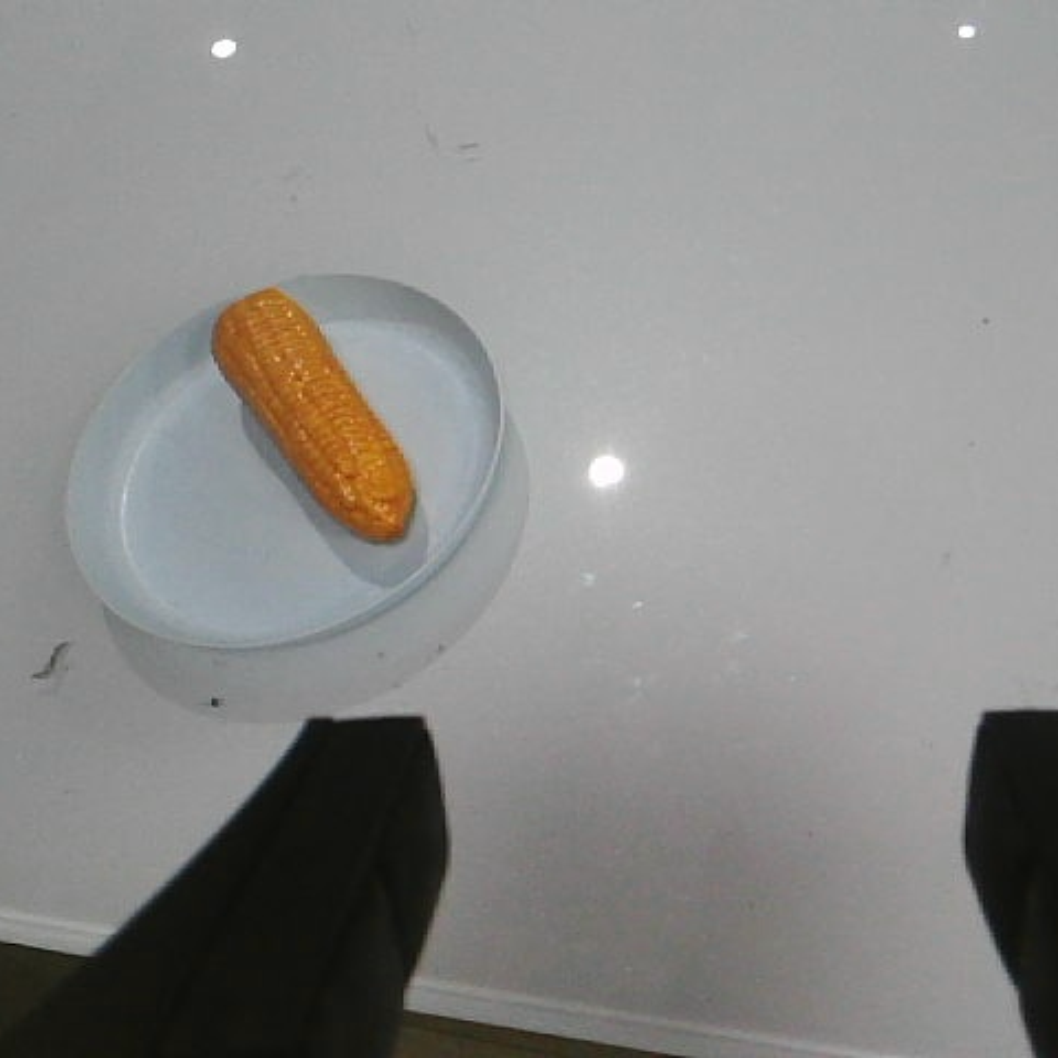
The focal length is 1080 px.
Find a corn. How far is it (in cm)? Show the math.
Position in the image: (276, 358)
Edges: (280, 447), (356, 390)
Size in pixels = √((356 − 280)² + (447 − 390)²) = 95 px
Physical size ≈ 3.8 cm
Distance from the camera = focal length × physical size / size in pixels = 1080 × 3.8 / 95 = 43.2 cm
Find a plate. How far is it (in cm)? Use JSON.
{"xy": [197, 538], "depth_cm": 45.9}
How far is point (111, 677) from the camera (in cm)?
43.3
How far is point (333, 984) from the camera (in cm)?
7.9
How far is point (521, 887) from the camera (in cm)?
37.6
